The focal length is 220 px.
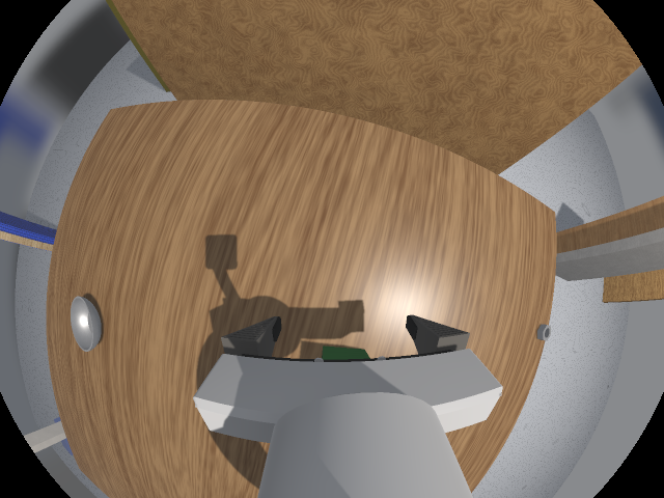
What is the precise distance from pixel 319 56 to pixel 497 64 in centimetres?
34.6

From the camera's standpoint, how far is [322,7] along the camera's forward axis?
8.77 inches

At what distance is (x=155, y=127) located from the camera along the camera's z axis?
273 millimetres

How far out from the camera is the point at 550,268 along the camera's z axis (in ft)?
0.85

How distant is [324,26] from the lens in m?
0.26

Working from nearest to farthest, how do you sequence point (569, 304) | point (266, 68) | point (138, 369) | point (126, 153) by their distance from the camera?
point (138, 369), point (126, 153), point (266, 68), point (569, 304)

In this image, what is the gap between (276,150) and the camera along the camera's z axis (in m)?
0.27

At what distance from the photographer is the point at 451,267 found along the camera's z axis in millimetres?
252

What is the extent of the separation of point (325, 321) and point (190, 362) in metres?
0.18

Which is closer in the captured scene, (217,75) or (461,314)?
(461,314)

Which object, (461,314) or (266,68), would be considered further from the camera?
(266,68)

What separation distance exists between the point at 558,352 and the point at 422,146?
1.97 metres

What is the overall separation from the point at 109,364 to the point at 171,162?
354 mm

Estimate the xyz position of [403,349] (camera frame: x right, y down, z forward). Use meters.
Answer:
(0.083, 0.116, 0.235)

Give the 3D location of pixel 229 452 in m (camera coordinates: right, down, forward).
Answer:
(-0.143, 0.286, 0.199)

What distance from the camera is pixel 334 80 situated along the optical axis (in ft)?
1.32

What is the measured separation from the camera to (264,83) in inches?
17.41
